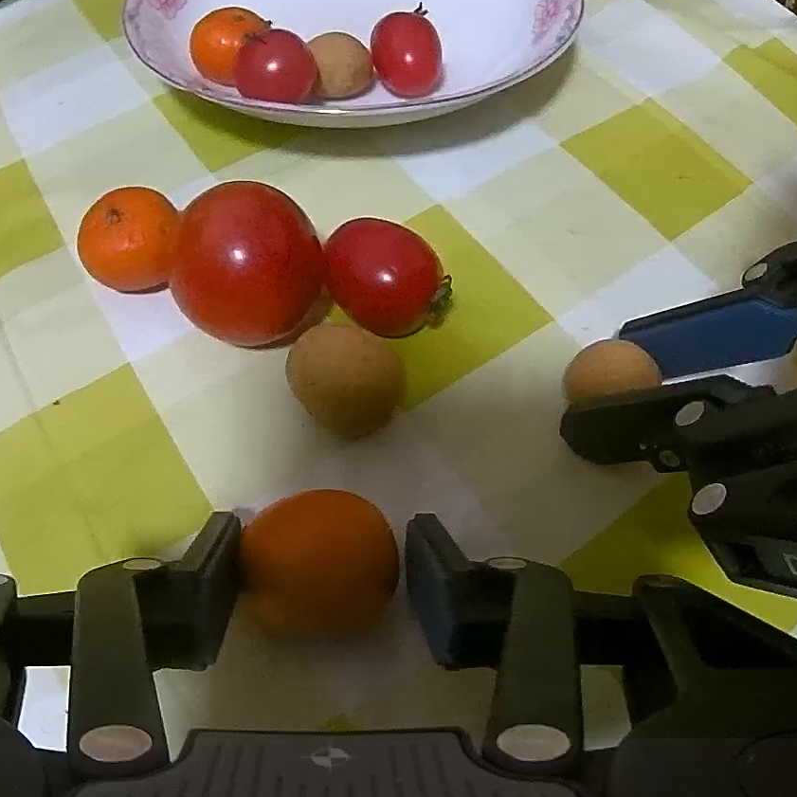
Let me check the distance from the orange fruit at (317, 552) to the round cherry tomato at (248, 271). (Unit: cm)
~7.4 cm
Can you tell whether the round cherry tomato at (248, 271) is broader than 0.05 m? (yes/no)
no
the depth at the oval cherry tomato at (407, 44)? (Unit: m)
~0.229 m
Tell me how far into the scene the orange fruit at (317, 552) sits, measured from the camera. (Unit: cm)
~13.4 cm
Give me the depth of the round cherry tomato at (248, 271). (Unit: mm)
~175 mm
